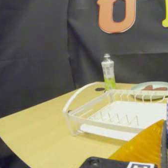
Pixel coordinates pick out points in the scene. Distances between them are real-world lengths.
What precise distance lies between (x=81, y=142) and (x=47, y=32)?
864mm

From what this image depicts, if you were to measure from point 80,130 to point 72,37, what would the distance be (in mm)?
873

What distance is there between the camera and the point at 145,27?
31.54 inches

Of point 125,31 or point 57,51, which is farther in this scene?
point 57,51

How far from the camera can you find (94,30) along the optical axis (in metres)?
1.01

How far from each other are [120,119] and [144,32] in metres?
0.64

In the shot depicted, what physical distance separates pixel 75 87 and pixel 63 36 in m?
0.43

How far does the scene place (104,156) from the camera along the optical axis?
0.32 m

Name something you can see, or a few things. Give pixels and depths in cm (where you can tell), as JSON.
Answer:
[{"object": "white wire dish rack", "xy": [77, 118]}, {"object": "small bottle", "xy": [109, 71], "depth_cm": 72.0}, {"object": "pale round plate", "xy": [151, 86], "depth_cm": 70.6}]

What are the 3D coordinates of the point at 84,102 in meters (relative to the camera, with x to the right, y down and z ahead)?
(-0.003, 0.084, 0.675)

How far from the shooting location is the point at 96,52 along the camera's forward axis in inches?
40.99

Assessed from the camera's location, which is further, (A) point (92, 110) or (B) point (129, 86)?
(B) point (129, 86)

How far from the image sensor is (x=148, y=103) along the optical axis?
526 mm

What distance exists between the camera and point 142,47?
84.4 centimetres

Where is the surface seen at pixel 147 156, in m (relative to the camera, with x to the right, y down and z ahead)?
(0.031, 0.052, 0.084)

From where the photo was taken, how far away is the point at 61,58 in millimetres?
1132

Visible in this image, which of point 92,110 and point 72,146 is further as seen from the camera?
point 92,110

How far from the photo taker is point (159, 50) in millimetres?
781
